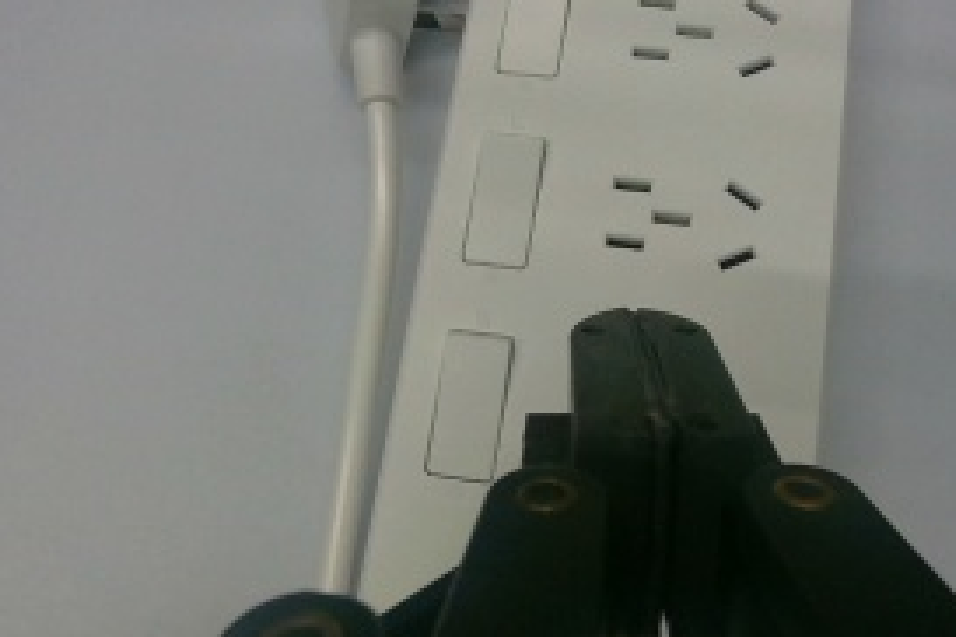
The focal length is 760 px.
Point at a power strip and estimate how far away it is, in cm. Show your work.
Pixel: (642, 162)
Edge pixels: (424, 242), (829, 275)
Apparent span = sqrt((829 - 424)^2 + (275 - 242)^2) = 406 px
Physical span ≈ 8.3 cm
Depth = focal length * physical span / apparent span = 760 * 8.3 / 406 = 15.5 cm
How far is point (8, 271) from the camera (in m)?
0.190
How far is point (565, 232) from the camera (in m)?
0.157
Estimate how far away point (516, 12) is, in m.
0.168
